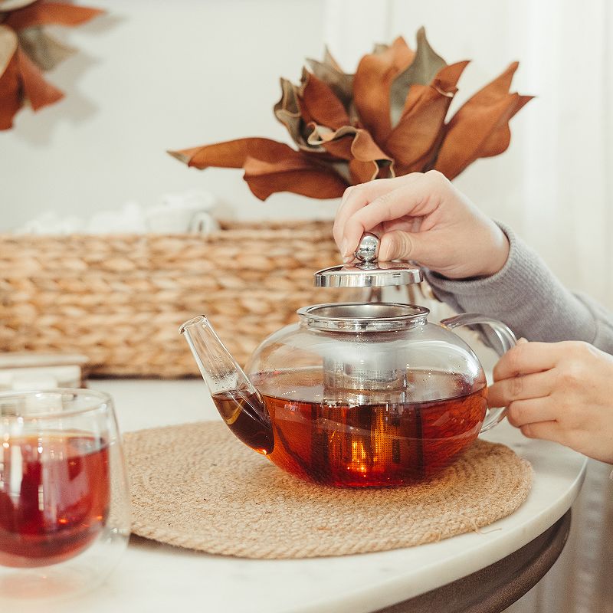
1. Give your best guess for how wide the glass teapot at pixel (355, 385) is. Measure in centimeters.
Close to 17.2 cm.
2. Which is of larger size, the teapot spout at pixel (229, 387) or the dried magnolia leaf arrangement at pixel (371, 126)?
I'd go with the dried magnolia leaf arrangement.
3. whats closer to the camera the dried magnolia leaf arrangement at pixel (371, 126) or the round jute placemat at pixel (299, 510)
Closer: the round jute placemat
4. Roughly how long would you say the round jute placemat at pixel (299, 510) is? Measure in centimeters.
23.2 cm or so.
